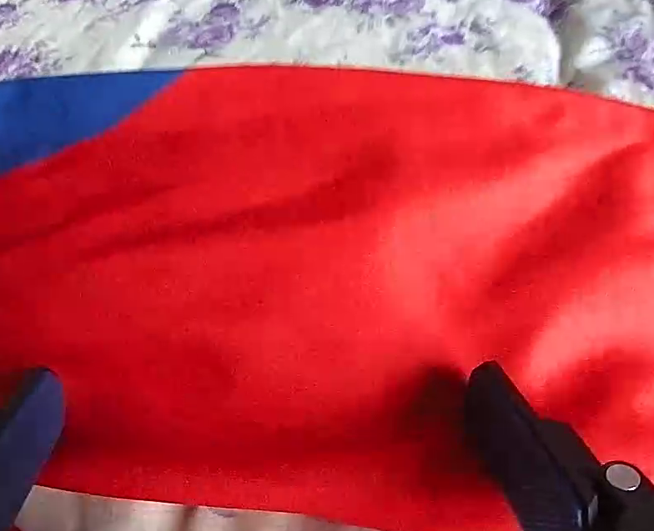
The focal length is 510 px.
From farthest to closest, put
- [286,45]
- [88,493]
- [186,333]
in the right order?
[286,45] → [186,333] → [88,493]

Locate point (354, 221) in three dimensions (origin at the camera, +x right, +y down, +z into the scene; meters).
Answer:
(0.007, -0.012, 0.136)

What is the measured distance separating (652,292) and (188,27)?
213 mm

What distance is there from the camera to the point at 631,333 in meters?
0.12

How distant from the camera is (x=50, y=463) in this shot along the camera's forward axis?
102 millimetres

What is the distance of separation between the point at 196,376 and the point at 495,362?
69 millimetres

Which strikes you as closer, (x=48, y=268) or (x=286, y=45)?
(x=48, y=268)

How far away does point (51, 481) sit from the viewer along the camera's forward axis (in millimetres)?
100

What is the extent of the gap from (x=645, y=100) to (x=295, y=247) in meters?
0.16

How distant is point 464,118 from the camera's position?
0.15 metres

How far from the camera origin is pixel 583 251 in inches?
5.21

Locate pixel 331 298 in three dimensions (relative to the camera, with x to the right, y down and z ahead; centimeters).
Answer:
(0.1, 0.8, 12.5)

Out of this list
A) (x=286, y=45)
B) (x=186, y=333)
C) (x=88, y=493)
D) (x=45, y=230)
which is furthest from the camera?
(x=286, y=45)

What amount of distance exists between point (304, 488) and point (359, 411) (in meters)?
0.02

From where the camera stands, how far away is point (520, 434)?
0.09 m

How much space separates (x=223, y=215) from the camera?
141mm

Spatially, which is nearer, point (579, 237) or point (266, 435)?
point (266, 435)

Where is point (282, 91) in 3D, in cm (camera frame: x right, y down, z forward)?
(-1.4, -5.8, 16.5)

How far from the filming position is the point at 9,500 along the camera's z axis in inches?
2.97

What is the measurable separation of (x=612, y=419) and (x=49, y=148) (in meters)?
0.20

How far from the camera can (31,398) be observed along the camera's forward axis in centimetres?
9.0

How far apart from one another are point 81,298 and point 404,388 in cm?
8.6

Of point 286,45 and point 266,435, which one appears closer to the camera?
point 266,435
